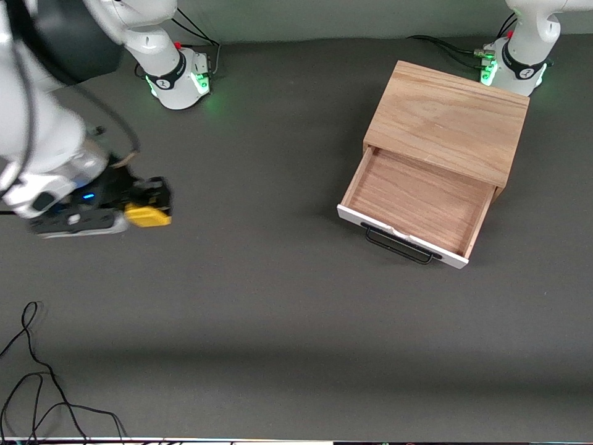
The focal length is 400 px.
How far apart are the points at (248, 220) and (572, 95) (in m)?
1.039
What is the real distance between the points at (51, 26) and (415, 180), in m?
0.779
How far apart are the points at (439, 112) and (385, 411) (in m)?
0.722
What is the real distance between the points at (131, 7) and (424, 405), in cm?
114.4
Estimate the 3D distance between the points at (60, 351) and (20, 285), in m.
0.232
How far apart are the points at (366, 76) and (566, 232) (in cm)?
73.6
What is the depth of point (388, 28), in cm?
130.9
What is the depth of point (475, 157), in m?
0.928
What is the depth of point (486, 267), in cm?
105.0
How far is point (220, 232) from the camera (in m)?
1.120
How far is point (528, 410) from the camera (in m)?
0.931
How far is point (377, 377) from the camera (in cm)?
97.1
